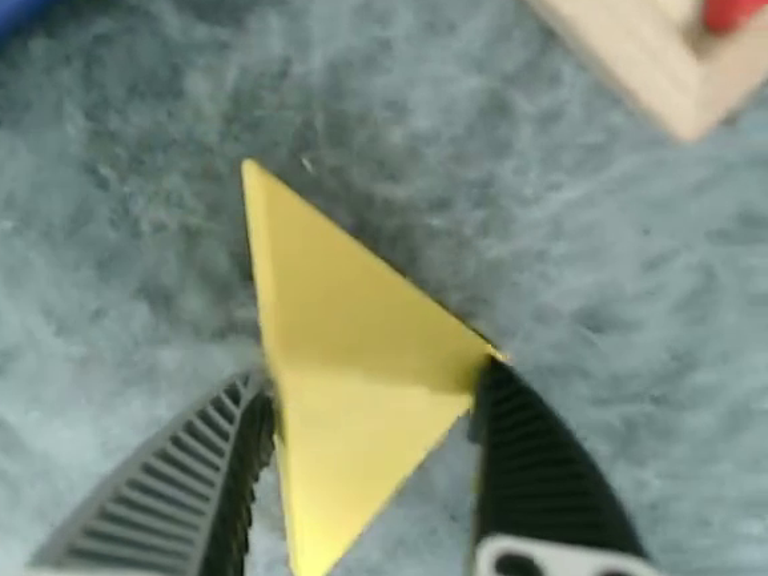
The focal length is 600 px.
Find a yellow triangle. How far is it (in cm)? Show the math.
Location: (373, 367)
Opposite edges: (273, 376), (492, 349)
Apparent size = √((492 - 273)² + (376 - 349)²) = 221 px
True size ≈ 4.4 cm
Depth = focal length × true size / apparent size = 600 × 4.4 / 221 = 11.9 cm
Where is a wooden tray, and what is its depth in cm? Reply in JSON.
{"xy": [639, 32], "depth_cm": 9.2}
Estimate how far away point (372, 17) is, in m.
0.10
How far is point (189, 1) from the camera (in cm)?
9.4
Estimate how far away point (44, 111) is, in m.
0.10
